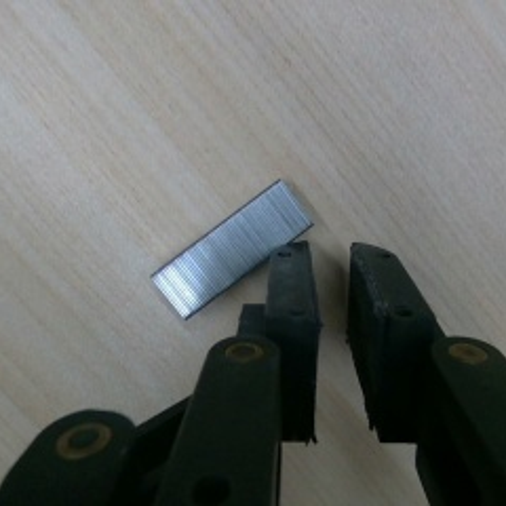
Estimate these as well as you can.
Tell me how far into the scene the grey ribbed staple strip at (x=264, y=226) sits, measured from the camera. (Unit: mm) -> 108
